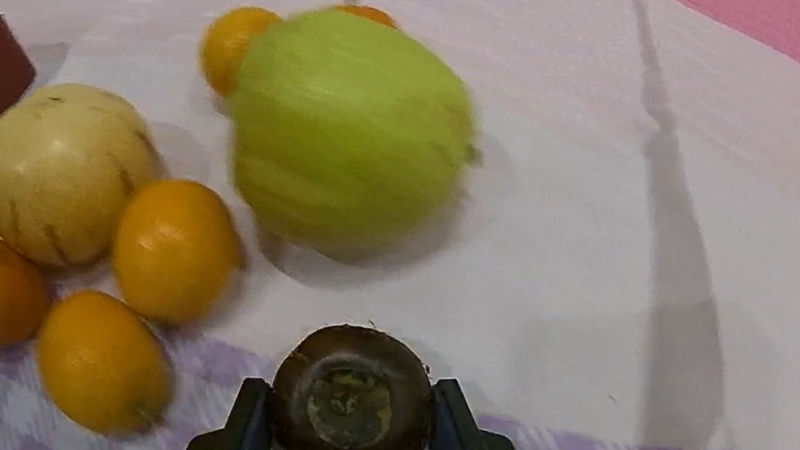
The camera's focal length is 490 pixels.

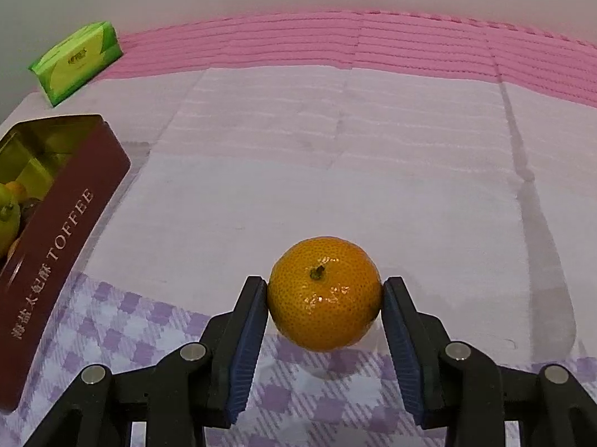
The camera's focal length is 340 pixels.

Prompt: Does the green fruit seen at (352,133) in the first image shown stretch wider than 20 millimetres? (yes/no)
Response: yes

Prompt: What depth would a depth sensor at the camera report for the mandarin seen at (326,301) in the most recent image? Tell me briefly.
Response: Looks like 100 millimetres.

